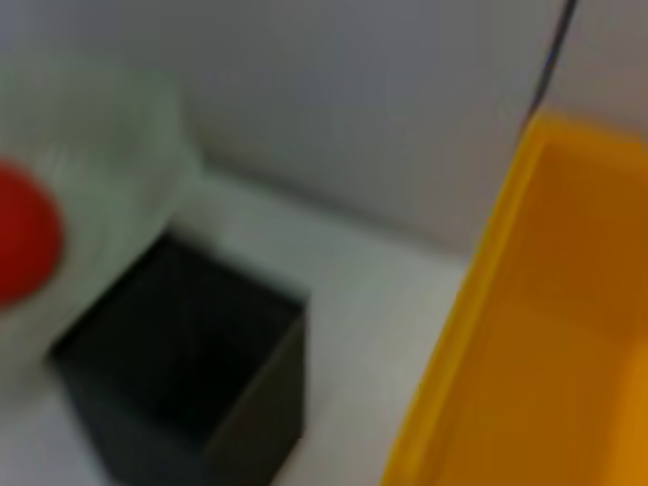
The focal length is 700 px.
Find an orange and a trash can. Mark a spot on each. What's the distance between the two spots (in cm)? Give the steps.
Orange: pixel (12, 233), depth ≈ 37.1 cm
Trash can: pixel (578, 342), depth ≈ 39.3 cm
Gap across the image ≈ 31.1 cm
Depth gap = 39.3 − 37.1 = 2.2 cm
Total distance = √(gap across the image² + depth gap²) = √(31.1² + 2.2²) = 31.2 cm
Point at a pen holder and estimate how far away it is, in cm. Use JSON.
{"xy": [190, 399], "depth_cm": 35.6}
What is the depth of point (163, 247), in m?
0.296
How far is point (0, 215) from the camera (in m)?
0.366
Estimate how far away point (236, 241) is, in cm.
42.9
